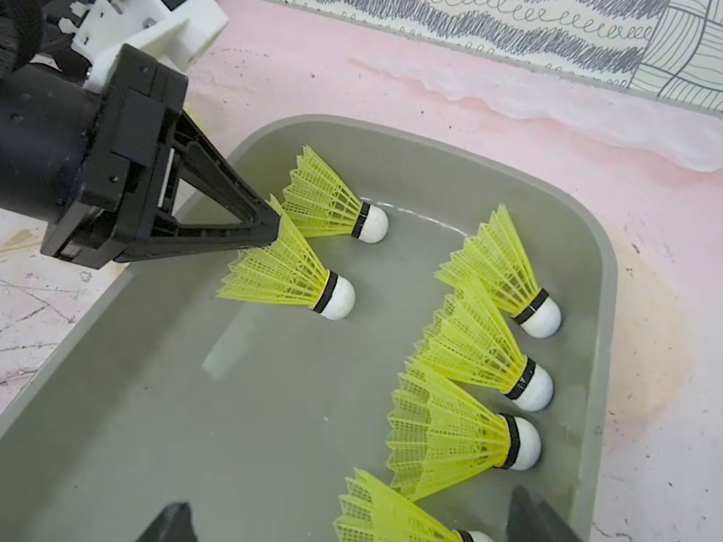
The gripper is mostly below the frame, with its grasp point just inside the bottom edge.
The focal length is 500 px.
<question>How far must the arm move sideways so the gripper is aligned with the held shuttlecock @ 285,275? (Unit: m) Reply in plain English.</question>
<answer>With respect to the gripper tips, the lateral displacement of the held shuttlecock @ 285,275 is 0.041 meters to the left.</answer>
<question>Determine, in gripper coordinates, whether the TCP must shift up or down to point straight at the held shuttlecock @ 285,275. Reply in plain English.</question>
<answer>In the gripper's own frame, pointing straight at the held shuttlecock @ 285,275 requires the gripper to move down.</answer>
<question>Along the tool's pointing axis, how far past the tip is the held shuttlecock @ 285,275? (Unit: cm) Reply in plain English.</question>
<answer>The approach-axis offset between the TCP and the held shuttlecock @ 285,275 is 20.8 centimeters.</answer>
